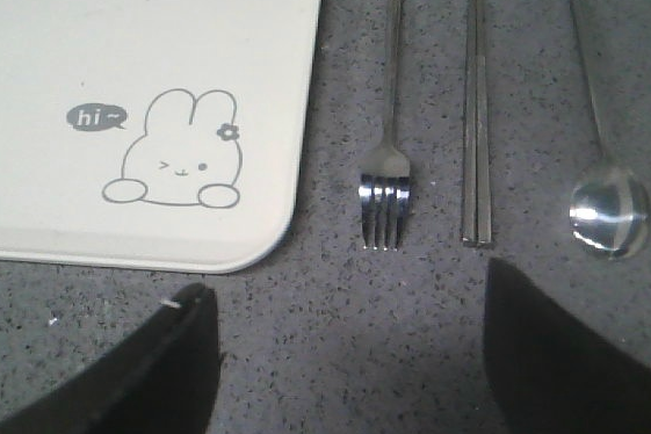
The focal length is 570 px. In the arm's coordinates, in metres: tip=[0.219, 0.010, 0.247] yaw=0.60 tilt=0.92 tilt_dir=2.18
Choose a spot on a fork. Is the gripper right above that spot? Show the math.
Fork: pixel (384, 168)
Going straight down, the gripper lands at: (363, 423)
Error right in the picture: about 0.014 m
Error up in the picture: about 0.114 m
Picture right, in the arm's axes = (cos(yaw), sin(yaw)) = (cos(0.60), sin(0.60)) = (0.825, 0.565)
Picture up, in the arm's axes = (-sin(yaw), cos(yaw)) = (-0.565, 0.825)
Move = error right * picture right + error up * picture up = 0.014 * (0.825, 0.565) + 0.114 * (-0.565, 0.825) = (-0.053, 0.102) m
New position = tip + move = (0.219, 0.010) + (-0.053, 0.102) = (0.166, 0.112) m
Length of the move = sqrt((-0.053)^2 + 0.102^2) = 0.115 m
Lined up (within 0.02 m)? 0.115 >= 0.02, so no
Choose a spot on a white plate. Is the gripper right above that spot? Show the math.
White plate: pixel (163, 14)
Going straight down, the gripper lands at: (363, 423)
Error right in the picture: about -0.113 m
Error up in the picture: about 0.224 m
Picture right, in the arm's axes = (cos(yaw), sin(yaw)) = (cos(0.60), sin(0.60)) = (0.825, 0.565)
Picture up, in the arm's axes = (-sin(yaw), cos(yaw)) = (-0.565, 0.825)
Move = error right * picture right + error up * picture up = -0.113 * (0.825, 0.565) + 0.224 * (-0.565, 0.825) = (-0.220, 0.121) m
New position = tip + move = (0.219, 0.010) + (-0.220, 0.121) = (-0.001, 0.131) m
Length of the move = sqrt((-0.220)^2 + 0.121^2) = 0.251 m
Lined up (within 0.02 m)? 0.251 >= 0.02, so no
